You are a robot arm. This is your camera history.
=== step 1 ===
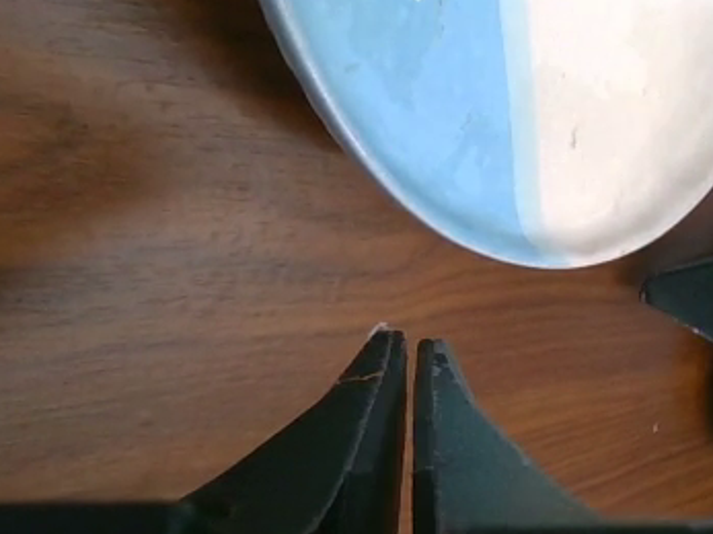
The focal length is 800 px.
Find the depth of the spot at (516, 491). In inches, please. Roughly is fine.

3 in

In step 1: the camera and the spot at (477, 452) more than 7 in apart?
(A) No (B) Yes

A

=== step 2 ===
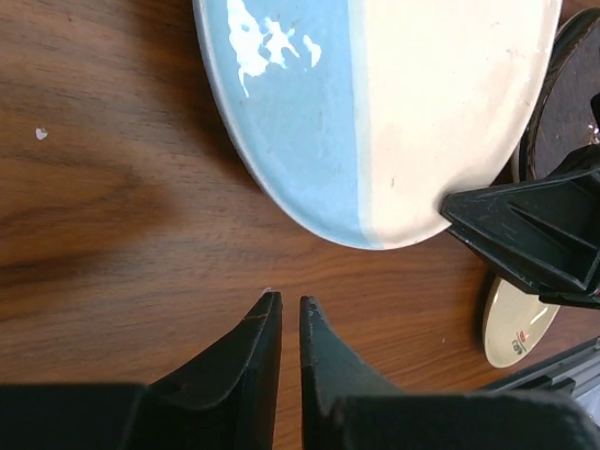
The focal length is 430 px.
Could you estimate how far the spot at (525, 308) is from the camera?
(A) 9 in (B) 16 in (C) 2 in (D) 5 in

B

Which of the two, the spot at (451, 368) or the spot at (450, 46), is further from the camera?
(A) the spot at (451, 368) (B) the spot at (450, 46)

A

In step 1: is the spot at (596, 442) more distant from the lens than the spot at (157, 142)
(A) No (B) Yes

B

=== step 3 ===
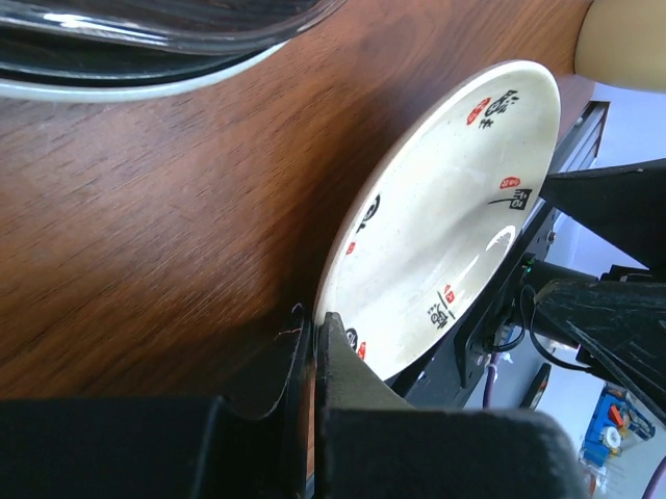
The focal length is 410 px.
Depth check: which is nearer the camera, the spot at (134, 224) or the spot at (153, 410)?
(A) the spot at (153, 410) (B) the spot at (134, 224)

A

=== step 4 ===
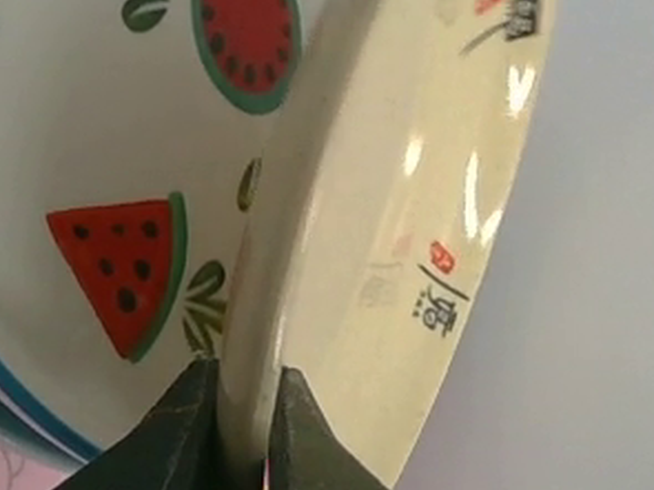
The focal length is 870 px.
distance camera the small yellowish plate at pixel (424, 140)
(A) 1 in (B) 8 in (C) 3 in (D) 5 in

B

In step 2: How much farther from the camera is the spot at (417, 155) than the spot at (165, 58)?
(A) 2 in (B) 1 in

A

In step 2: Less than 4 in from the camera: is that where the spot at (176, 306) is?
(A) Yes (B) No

B

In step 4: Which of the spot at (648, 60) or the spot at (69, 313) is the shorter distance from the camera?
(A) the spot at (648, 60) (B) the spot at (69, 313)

B

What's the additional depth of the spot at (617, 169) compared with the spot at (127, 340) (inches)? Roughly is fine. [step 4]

3 in

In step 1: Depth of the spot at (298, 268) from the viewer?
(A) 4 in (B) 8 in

B

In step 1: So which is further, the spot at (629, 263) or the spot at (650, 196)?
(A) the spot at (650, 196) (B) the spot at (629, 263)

B

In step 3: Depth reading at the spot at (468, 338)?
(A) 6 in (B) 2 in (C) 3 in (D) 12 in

D

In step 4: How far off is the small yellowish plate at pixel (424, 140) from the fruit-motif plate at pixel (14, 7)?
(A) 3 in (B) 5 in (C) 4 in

C

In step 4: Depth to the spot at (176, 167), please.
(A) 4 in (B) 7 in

B

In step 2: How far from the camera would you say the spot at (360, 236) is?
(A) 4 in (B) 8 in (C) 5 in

B

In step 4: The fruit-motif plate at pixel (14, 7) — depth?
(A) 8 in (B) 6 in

B

